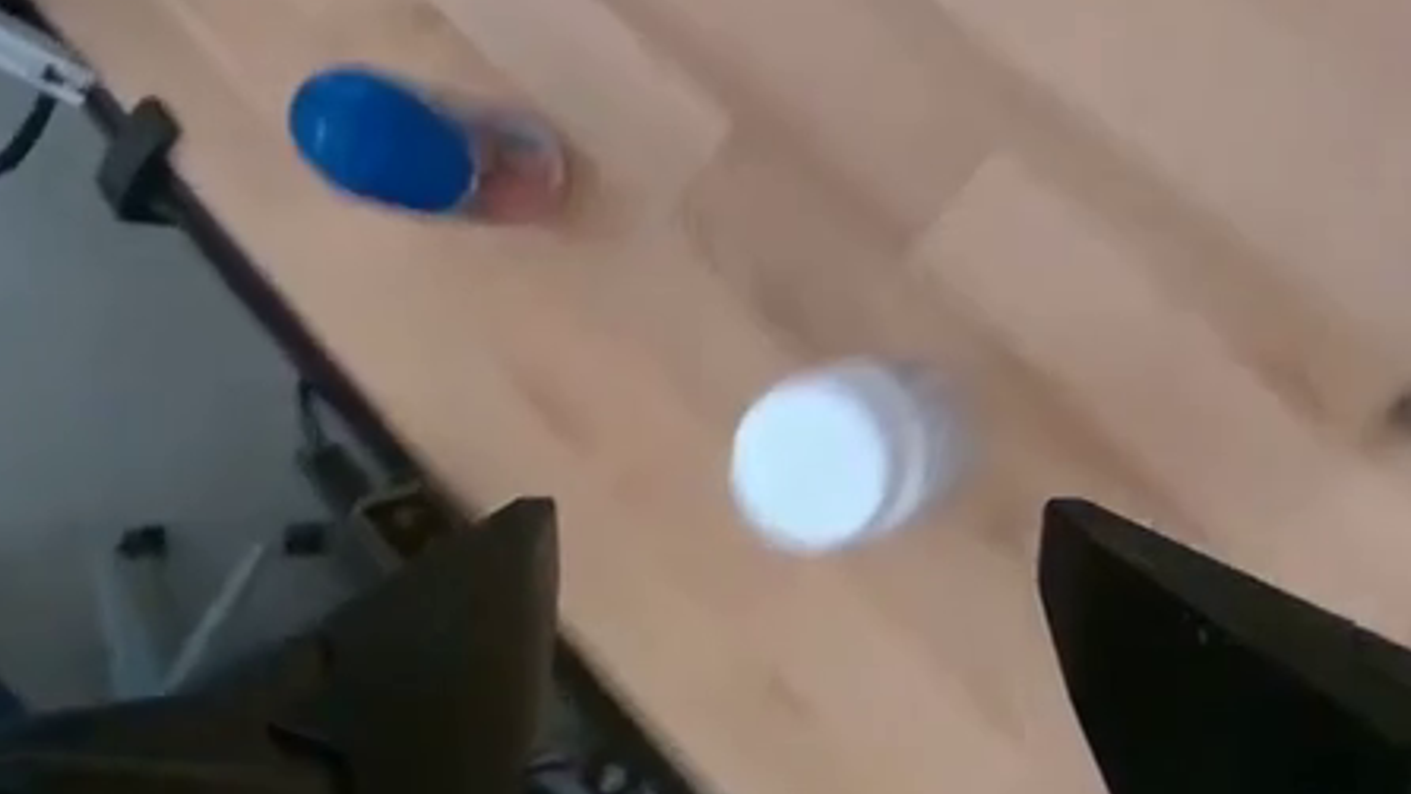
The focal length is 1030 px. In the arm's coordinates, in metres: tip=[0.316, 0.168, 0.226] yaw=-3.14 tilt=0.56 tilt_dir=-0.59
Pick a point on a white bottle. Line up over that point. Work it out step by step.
White bottle: pixel (843, 466)
Going straight down, the gripper lands at: (1098, 384)
Offset right in the image ≈ -0.049 m
Offset up in the image ≈ -0.016 m
Image right, in the arm's axes = (cos(yaw), sin(yaw)) = (cos(-3.14), sin(-3.14)) = (-1.000, -0.002)
Image up, in the arm's axes = (-sin(yaw), cos(yaw)) = (0.002, -1.000)
Move = offset right × image right + offset up × image up = -0.049 × (-1.000, -0.002) + (-0.016) × (0.002, -1.000) = (0.049, 0.016) m
Target = tip + move = (0.316, 0.168) + (0.049, 0.016) = (0.365, 0.184) m
Length of the move = √(0.049² + 0.016²) = 0.052 m
Lined up to begin with (within 0.02 m)? 0.052 ≥ 0.02, so no
